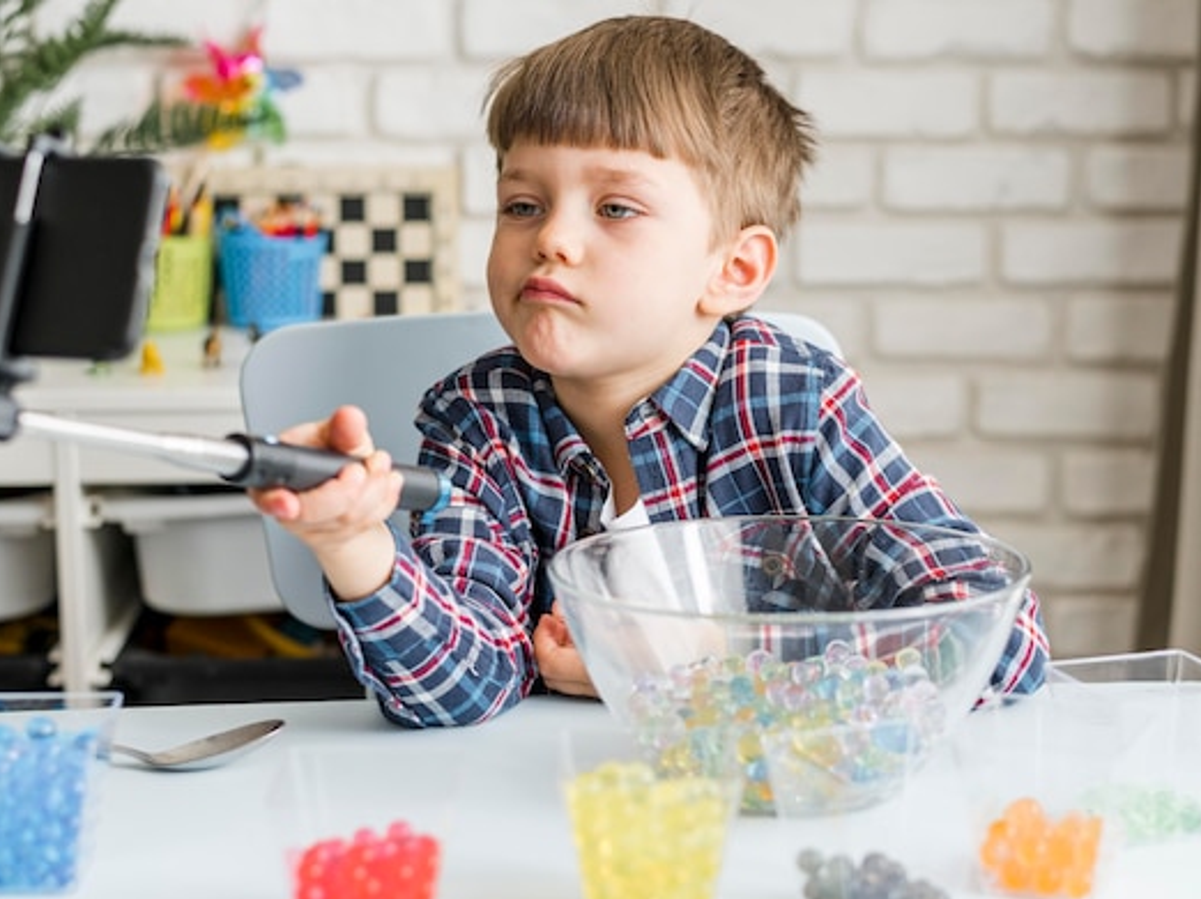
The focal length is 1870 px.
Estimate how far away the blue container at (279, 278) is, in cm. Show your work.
Edge pixels: (219, 278), (321, 278)
True span ≈ 12.4 cm
Span in pixels = 321 - 219 = 102 px
Distance from the camera = focal length · true span / span in pixels = 1870 · 12.4 / 102 = 227.3 cm
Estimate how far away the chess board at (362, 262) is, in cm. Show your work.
Edge pixels: (211, 192), (458, 189)
True span ≈ 31.0 cm
Span in pixels = √((458 - 211)² + (192 - 189)²) = 247 px
Distance from the camera = focal length · true span / span in pixels = 1870 · 31.0 / 247 = 234.7 cm
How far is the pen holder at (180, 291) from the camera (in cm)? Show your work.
Edge pixels: (189, 235), (176, 332)
True span ≈ 12.0 cm
Span in pixels = √((189 - 176)² + (332 - 235)²) = 98 px
Distance from the camera = focal length · true span / span in pixels = 1870 · 12.0 / 98 = 229.0 cm
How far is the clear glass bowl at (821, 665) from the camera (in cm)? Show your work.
Edge pixels: (555, 593), (1033, 596)
True span ≈ 23.5 cm
Span in pixels = √((1033 - 555)² + (596 - 593)²) = 478 px
Distance from the camera = focal length · true span / span in pixels = 1870 · 23.5 / 478 = 91.9 cm
